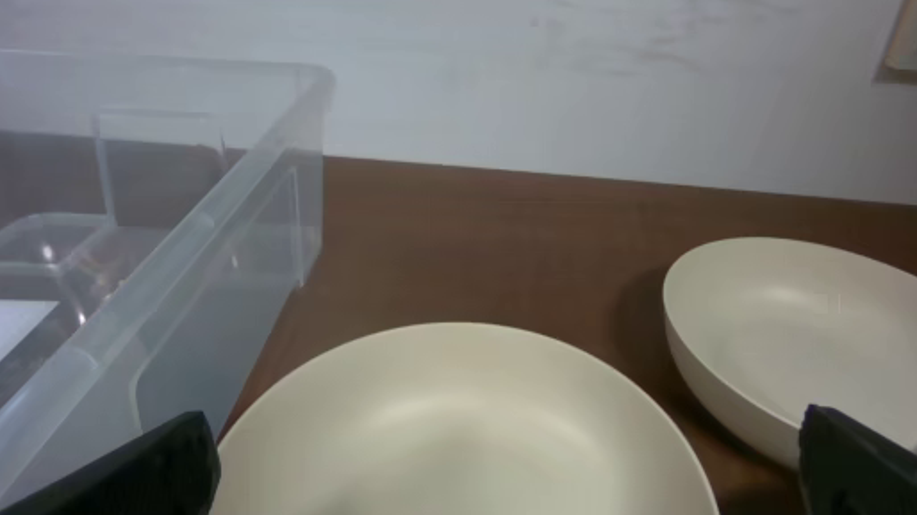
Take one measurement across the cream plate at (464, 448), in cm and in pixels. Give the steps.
Actual size ~ 20.0 cm
Opposite edges: (223, 438), (684, 438)
Apparent size = 684 - 223 = 461 px
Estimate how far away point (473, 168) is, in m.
0.632
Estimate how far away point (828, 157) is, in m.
0.604
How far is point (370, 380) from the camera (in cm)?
30.1
